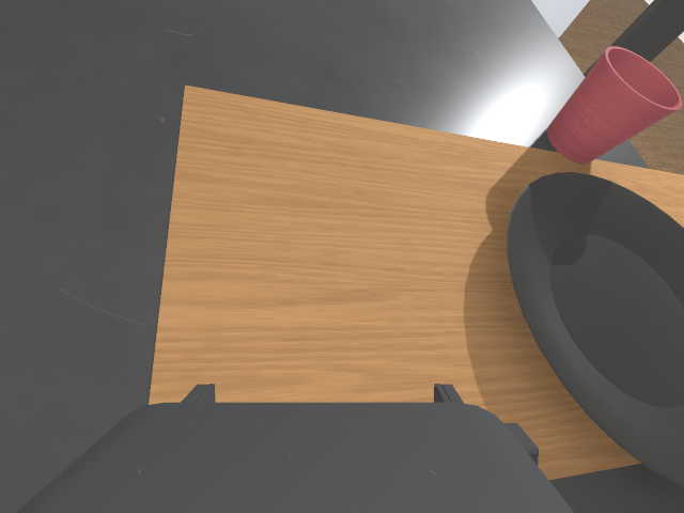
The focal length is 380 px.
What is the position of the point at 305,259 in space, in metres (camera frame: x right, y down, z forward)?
(-0.022, 0.002, 0.227)

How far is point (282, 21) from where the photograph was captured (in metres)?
0.334

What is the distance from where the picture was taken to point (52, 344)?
0.550ft

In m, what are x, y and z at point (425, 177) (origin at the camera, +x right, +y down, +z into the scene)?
(0.064, -0.060, 0.295)

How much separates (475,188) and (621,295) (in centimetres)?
13.7

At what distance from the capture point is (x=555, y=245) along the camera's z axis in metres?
0.297

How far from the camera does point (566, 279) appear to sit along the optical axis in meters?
0.284

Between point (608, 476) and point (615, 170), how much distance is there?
0.299m

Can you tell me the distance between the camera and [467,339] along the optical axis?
23.6 centimetres

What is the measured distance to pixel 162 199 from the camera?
0.217 metres

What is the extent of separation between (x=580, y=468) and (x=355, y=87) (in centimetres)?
30.9

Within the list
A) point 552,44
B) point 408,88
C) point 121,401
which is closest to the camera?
point 121,401

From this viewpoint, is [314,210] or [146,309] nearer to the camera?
[146,309]

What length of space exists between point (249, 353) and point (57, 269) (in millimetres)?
99

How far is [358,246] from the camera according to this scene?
244 mm

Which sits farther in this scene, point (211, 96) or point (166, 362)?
point (211, 96)

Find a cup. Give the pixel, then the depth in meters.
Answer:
(611,106), 0.318 meters

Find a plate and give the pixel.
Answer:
(606, 307)

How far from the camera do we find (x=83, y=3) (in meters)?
0.271
